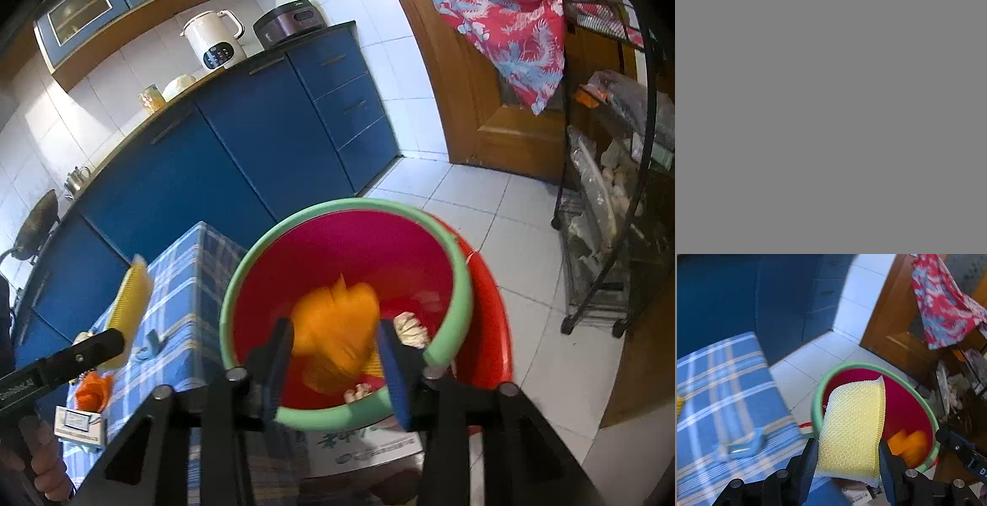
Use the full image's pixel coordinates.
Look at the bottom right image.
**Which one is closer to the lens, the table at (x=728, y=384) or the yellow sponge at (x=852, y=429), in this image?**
yellow sponge

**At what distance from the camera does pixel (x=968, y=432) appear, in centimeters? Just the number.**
56.9

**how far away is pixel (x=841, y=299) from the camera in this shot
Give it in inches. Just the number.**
48.1

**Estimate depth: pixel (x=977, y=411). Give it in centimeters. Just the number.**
57.5

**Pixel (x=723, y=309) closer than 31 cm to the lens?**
No

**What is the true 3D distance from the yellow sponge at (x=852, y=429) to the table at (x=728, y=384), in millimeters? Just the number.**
208

